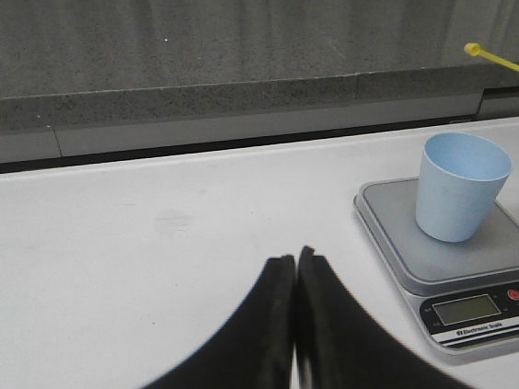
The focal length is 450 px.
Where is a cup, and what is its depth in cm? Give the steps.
Pixel: (465, 201)
Edge pixels: (455, 241), (470, 134)
Apparent size = √((470 − 455)² + (241 − 134)²) = 108 px
True size ≈ 9.9 cm
Distance = focal length × true size / apparent size = 450 × 9.9 / 108 = 41.2 cm
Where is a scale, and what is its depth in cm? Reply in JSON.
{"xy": [481, 291], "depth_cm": 40.0}
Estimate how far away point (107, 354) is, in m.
0.36
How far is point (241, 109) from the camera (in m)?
0.55
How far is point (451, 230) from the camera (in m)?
0.41
